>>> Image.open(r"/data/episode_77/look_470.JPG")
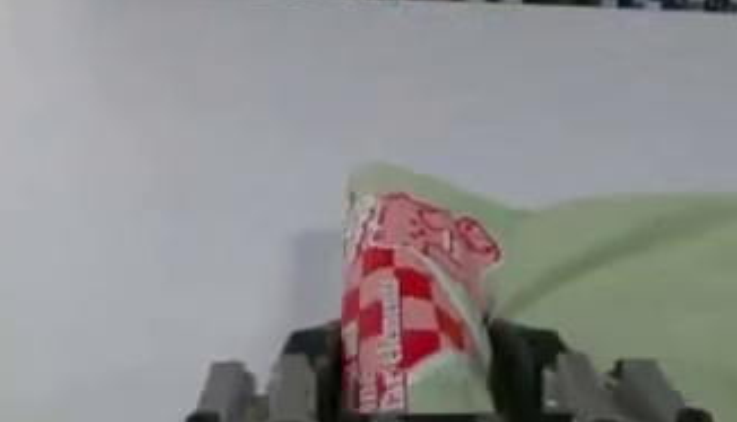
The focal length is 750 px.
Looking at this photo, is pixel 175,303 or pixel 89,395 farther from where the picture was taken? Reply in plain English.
My answer is pixel 175,303.
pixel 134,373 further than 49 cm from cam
No.
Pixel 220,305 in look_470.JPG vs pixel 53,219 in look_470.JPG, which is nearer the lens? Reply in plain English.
The nearer one is pixel 220,305 in look_470.JPG.
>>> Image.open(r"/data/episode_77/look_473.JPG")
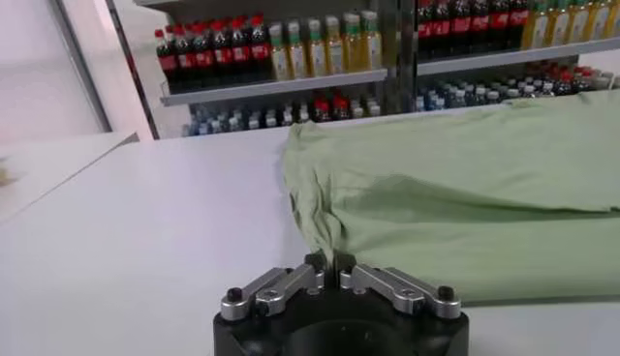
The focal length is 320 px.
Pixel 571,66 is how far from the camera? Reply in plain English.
110.6 cm or so.
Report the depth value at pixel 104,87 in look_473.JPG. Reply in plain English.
Depth: 169.0 cm.
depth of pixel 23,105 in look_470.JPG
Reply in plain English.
Around 36.9 cm.
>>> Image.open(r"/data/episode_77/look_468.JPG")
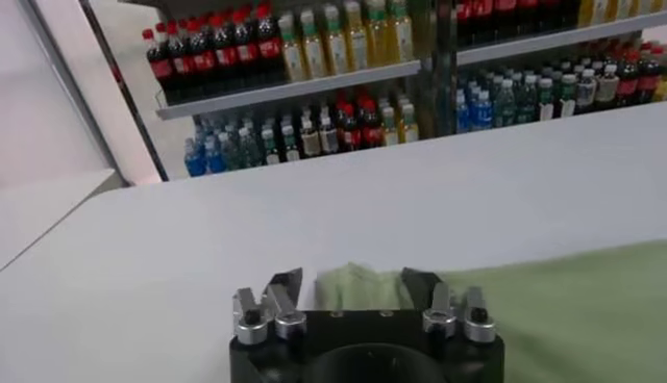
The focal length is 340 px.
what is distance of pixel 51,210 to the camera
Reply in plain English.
Depth: 37.6 cm.
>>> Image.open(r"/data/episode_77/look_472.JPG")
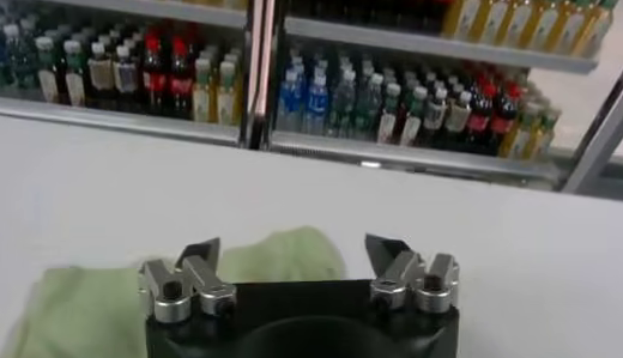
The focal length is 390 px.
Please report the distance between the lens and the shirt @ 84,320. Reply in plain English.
Close to 30.4 cm.
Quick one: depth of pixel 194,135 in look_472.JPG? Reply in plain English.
Depth: 92.5 cm.
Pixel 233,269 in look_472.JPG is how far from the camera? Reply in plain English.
It's 36.9 cm away.
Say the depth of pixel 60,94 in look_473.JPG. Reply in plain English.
158.1 cm, roughly.
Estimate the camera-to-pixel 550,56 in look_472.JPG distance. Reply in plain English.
I'd estimate 91.5 cm.
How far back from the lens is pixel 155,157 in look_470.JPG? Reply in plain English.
32.8 cm, roughly.
